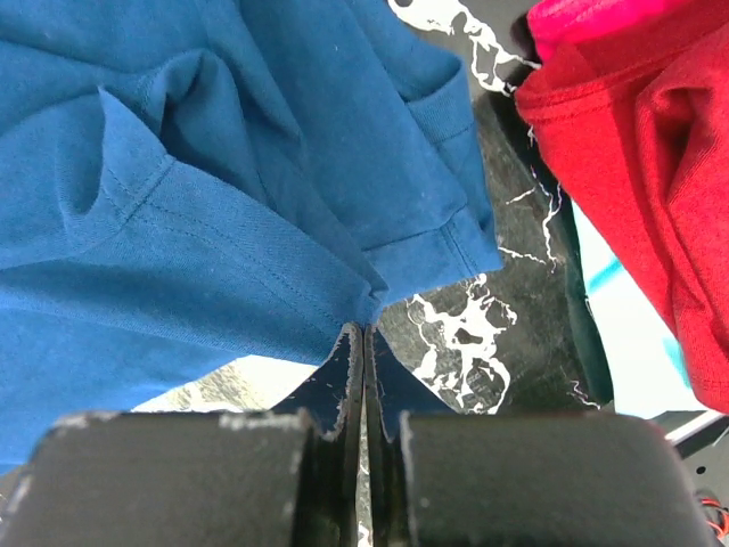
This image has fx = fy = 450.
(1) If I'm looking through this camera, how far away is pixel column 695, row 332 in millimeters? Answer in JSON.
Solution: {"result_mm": 198}
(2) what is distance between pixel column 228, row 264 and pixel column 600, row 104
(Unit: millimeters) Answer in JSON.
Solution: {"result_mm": 151}
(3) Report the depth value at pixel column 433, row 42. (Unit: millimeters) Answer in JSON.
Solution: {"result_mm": 199}
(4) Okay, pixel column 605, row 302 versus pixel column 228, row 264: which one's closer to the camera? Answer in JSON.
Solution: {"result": "pixel column 228, row 264"}
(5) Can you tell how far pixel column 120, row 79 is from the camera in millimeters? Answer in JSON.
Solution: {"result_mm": 177}
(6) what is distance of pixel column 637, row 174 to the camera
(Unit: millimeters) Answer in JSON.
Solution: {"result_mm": 169}
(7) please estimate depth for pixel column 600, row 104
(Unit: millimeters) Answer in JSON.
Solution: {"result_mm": 159}
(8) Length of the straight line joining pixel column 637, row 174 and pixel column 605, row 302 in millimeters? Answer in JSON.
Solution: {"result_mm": 79}
